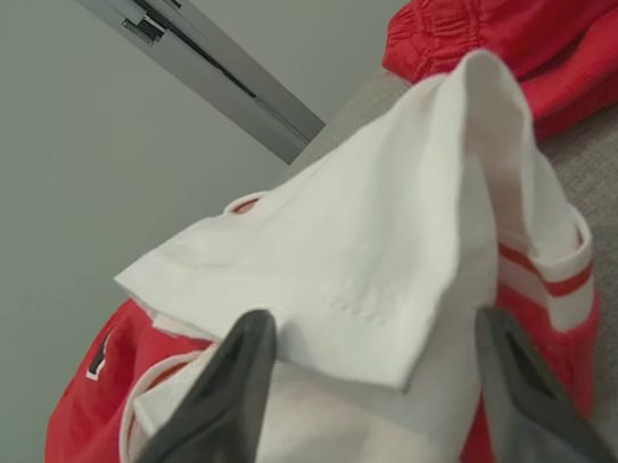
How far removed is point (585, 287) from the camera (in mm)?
108

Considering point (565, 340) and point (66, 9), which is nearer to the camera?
point (565, 340)

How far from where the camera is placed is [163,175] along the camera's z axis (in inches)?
25.52

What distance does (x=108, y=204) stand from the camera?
0.653 m

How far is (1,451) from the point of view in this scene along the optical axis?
0.778 m

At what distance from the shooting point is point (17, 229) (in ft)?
2.134

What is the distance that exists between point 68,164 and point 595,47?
581 mm

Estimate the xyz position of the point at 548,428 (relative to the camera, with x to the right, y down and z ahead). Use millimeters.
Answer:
(33, 27, 73)

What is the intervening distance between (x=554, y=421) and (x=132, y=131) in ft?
1.991

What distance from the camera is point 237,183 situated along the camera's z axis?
0.662 meters

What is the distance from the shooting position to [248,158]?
0.652 metres

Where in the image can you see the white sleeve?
(355, 249)

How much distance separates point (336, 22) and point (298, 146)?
13.7 centimetres

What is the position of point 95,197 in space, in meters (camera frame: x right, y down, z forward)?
(-0.235, -0.037, 0.648)

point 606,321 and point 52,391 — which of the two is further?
point 52,391

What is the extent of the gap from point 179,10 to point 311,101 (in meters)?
0.161

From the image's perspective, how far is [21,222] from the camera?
647 millimetres
